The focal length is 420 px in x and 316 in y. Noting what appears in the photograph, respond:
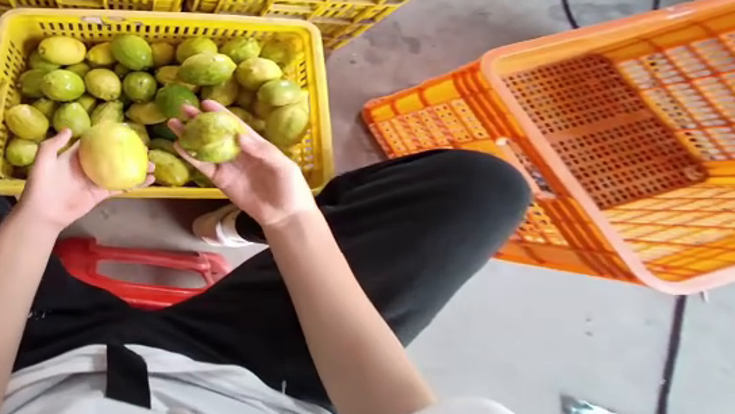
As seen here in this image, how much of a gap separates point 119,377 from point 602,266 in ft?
2.101

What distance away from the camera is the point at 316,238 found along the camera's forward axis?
0.411 m

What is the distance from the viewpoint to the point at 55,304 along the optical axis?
36.3 centimetres

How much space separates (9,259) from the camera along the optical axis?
11.33 inches

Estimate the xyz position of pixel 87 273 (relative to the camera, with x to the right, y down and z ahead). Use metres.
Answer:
(-0.345, 0.144, 0.535)

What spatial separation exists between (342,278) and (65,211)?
240 millimetres

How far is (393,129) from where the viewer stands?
899 millimetres

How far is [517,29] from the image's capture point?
113.4cm

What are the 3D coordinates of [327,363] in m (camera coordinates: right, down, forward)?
(-0.035, 0.153, 0.400)

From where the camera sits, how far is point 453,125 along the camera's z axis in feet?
2.643

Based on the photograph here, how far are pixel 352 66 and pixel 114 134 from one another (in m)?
0.717

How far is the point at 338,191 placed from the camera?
54.4 centimetres

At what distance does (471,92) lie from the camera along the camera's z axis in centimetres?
71.9

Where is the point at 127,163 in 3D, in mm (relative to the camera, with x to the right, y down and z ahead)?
(-181, -35, 327)

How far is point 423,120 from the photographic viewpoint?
0.840m

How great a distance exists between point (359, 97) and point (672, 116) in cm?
65.6
